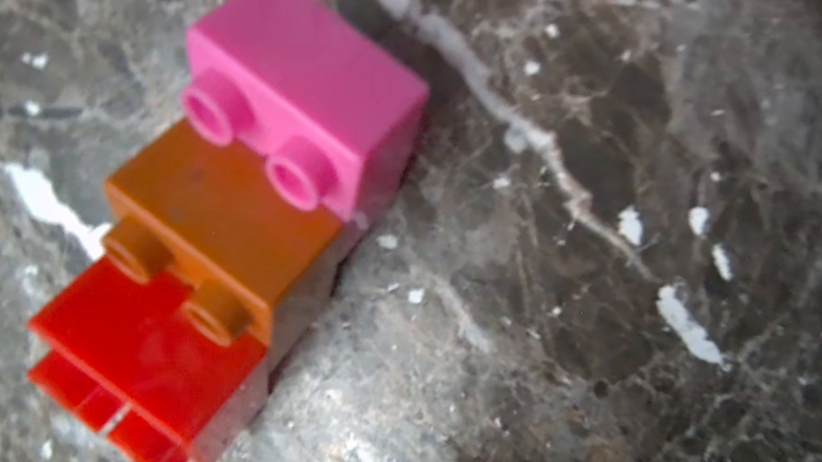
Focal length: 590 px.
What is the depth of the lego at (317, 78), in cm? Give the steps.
Actual size ~ 2.4 cm
Opposite edges: (261, 154), (354, 30)
Apparent size = sqrt((354 - 261)**2 + (154 - 30)**2) = 155 px
Distance from the camera = focal length * actual size / apparent size = 590 * 2.4 / 155 = 9.1 cm
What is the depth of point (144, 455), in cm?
9.5
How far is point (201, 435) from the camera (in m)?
0.095
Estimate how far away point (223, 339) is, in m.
0.091
